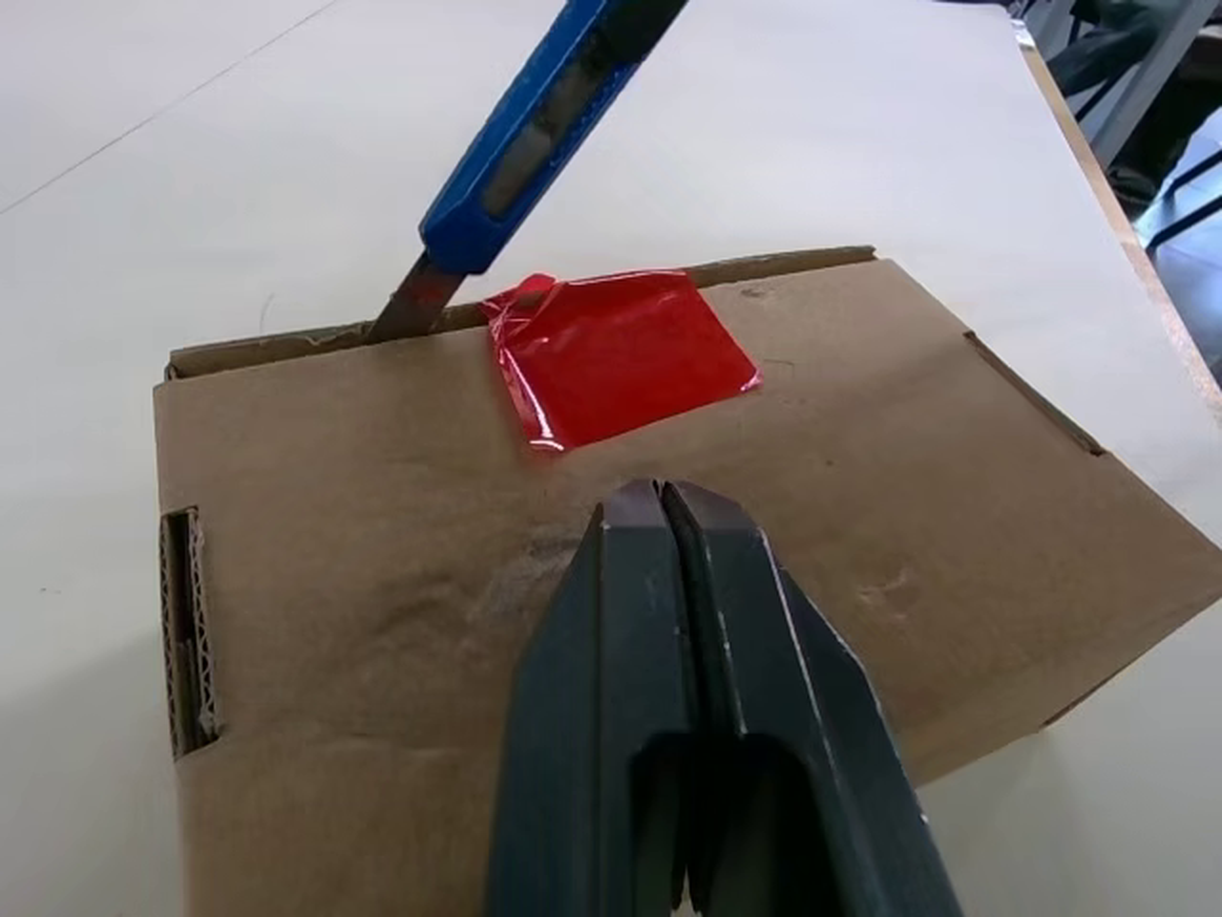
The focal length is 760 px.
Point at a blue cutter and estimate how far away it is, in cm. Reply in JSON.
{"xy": [600, 39], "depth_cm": 10.6}
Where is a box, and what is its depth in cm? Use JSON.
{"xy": [371, 535], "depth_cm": 10.3}
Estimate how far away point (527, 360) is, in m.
0.131
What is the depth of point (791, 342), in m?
0.145
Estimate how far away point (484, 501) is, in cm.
10.9
